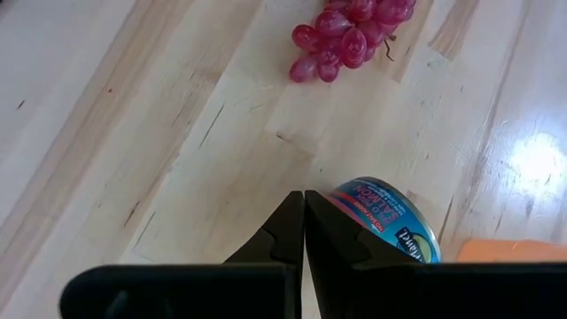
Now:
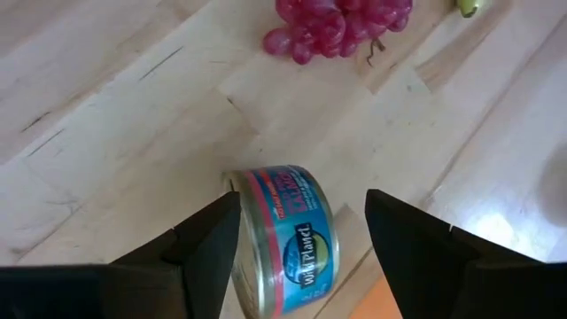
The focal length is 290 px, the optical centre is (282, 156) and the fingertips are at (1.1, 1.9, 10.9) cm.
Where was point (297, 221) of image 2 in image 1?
[395, 230]
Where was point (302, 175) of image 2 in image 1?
[379, 186]
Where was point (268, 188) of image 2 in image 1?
[358, 208]
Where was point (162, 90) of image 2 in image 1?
[221, 149]
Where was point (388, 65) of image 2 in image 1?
[404, 51]
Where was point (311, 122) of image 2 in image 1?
[355, 129]
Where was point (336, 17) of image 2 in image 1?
[354, 32]
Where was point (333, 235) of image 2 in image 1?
[427, 228]
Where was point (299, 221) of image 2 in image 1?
[397, 229]
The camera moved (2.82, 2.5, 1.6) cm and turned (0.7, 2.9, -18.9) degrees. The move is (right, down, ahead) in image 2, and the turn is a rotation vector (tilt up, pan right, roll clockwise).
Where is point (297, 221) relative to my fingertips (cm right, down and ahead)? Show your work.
Match in image 1: (395, 230)
Lens distortion: small
With the camera's turn undone = (395, 230) rotated by (-0.7, -2.9, 18.9) degrees = (349, 262)
Parallax in x = 349 - 297 = 52 px
Pixels from centre = 349 - 282 = 67 px
Depth = (focal length · move right - pixels from centre · move ahead) / parallax = (290 · 2.82 - 67 · 1.6) / 52 = (817.8 - 107.2) / 52 = 710.6 / 52 = 13.7 cm
Right of the camera = (x - centre x) · depth / focal length = (297 - 282) · 13.7 / 290 = 0.7 cm
Down from the camera = (y - centre y) · depth / focal length = (221 - 156) · 13.7 / 290 = 3.1 cm
From the fingertips = (right, down, depth) - fingertips = (0.7, 3.1, 13.7) - (1.1, 1.9, 10.9) = (-0.4, 1.2, 2.8) cm
Would the fingertips close on that exact spot? no
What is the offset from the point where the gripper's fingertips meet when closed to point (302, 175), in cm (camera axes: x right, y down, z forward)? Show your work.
Match in image 1: (379, 186)
Lens distortion: small
With the camera's turn undone = (379, 186) rotated by (-0.7, -2.9, 18.9) degrees = (348, 216)
Parallax in x = 348 - 302 = 46 px
Pixels from centre = 348 - 282 = 66 px
Depth = (focal length · move right - pixels from centre · move ahead) / parallax = (290 · 2.82 - 66 · 1.6) / 46 = (817.8 - 105.6) / 46 = 712.2 / 46 = 15.5 cm
Right of the camera = (x - centre x) · depth / focal length = (302 - 282) · 15.5 / 290 = 1.1 cm
Down from the camera = (y - centre y) · depth / focal length = (175 - 156) · 15.5 / 290 = 1.0 cm
From the fingertips = (right, down, depth) - fingertips = (1.1, 1.0, 15.5) - (1.1, 1.9, 10.9) = (0.0, -0.9, 4.6) cm
Would the fingertips close on that exact spot? no
